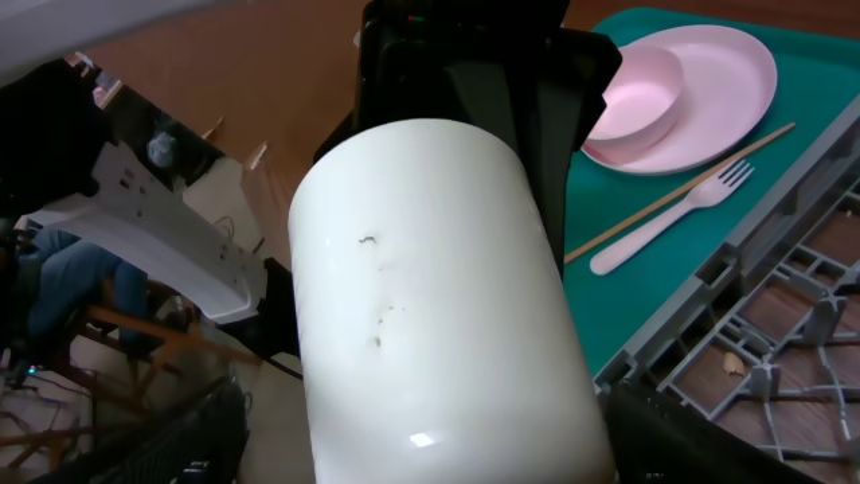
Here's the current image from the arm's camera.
Prompt: Please say if the chopstick is on the left or right of the tool.
Response: right

Prompt: Check: the teal tray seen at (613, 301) lies to the left of the end effector? Reply YES or NO.
Response: NO

Prompt: Lateral offset, tool tip to the white fork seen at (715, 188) (cm)? Roughly is fine.
Response: right: 26

Prompt: How far away along the pointing direction is the white fork from the gripper fingertips (cm)? Roughly is fine. Number only.
Response: 30

